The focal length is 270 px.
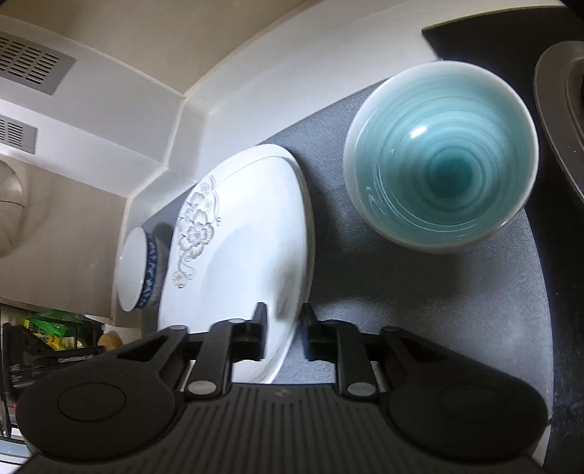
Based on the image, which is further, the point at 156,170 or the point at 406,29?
the point at 156,170

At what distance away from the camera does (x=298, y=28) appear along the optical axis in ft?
0.88

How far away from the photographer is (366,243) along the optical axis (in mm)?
188

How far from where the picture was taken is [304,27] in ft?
0.87

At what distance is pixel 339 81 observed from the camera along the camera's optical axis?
0.24 metres

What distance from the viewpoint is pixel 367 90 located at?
8.32 inches

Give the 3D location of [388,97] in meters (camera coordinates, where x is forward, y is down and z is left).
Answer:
(0.153, -0.098, -0.071)

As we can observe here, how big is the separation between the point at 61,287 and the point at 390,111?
471 millimetres

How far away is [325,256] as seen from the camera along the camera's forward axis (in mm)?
208

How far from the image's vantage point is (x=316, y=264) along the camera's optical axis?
0.21 metres

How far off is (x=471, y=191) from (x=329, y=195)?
0.11 meters

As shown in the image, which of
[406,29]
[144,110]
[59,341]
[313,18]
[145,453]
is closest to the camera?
[145,453]

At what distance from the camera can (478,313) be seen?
0.416 feet

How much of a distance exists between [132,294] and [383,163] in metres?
0.32

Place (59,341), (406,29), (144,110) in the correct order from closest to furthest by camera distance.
(406,29)
(144,110)
(59,341)

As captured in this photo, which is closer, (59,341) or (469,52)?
(469,52)

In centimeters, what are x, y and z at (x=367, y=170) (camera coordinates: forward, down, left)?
(16.3, -4.6, -5.3)

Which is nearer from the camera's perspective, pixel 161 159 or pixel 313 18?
pixel 313 18

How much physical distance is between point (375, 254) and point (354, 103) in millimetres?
140

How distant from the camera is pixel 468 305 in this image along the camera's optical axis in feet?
0.43

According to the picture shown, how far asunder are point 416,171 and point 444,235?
2.53 inches

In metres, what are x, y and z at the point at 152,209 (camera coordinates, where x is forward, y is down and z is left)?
(0.446, -0.062, 0.235)

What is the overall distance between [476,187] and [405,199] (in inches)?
2.00
